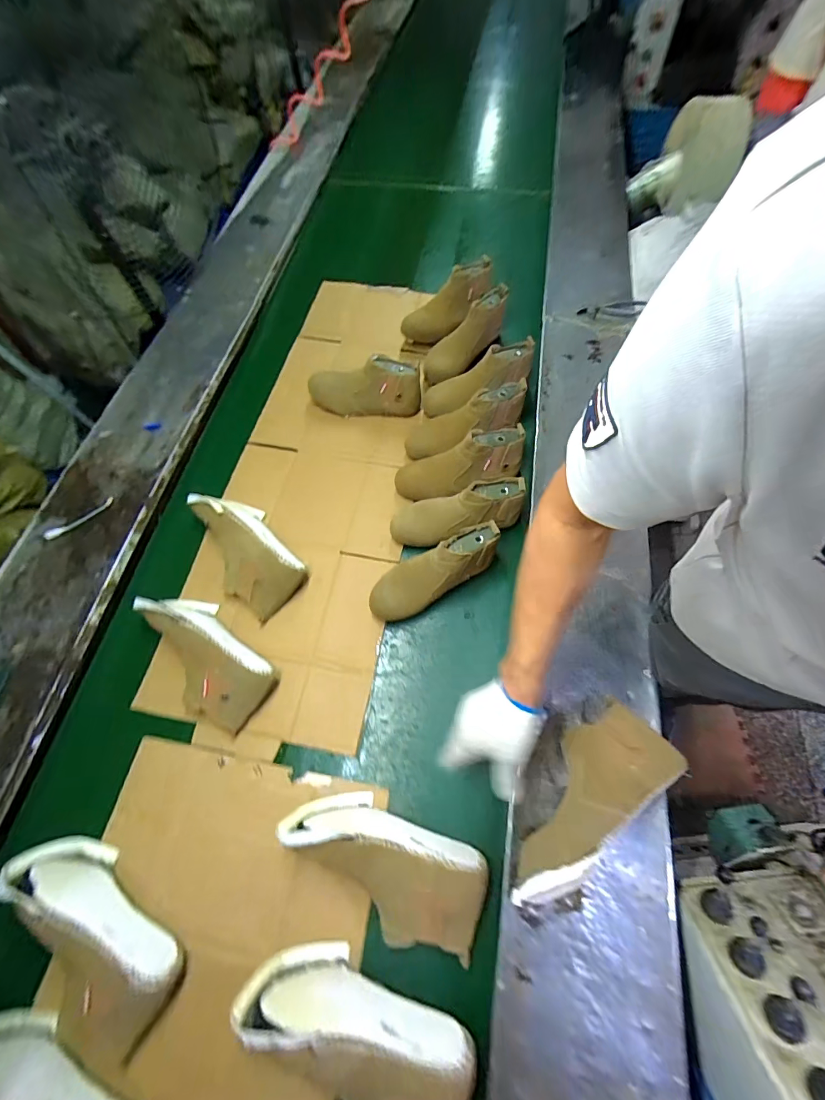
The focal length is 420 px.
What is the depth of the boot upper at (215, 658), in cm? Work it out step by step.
Edge pixels: (136, 597), (252, 716)
Physical size ≈ 29.0 cm
Size in the image = √((252 - 136)² + (716 - 597)²) = 166 px
Distance from the camera = focal length × physical size / size in the image = 420 × 29.0 / 166 = 73.4 cm
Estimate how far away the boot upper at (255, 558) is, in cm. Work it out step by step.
Edge pixels: (189, 494), (281, 608)
Physical size ≈ 28.3 cm
Size in the image = √((281 - 189)² + (608 - 494)²) = 146 px
Distance from the camera = focal length × physical size / size in the image = 420 × 28.3 / 146 = 81.4 cm
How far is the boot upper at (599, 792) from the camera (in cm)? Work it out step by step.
Edge pixels: (663, 737), (511, 901)
Physical size ≈ 31.0 cm
Size in the image = √((663 - 511)² + (901 - 737)²) = 224 px
Distance from the camera = focal length × physical size / size in the image = 420 × 31.0 / 224 = 58.1 cm
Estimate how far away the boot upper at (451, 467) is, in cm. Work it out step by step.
Edge pixels: (395, 486), (524, 445)
Physical size ≈ 28.3 cm
Size in the image = √((524 - 395)² + (486 - 445)²) = 135 px
Distance from the camera = focal length × physical size / size in the image = 420 × 28.3 / 135 = 88.0 cm
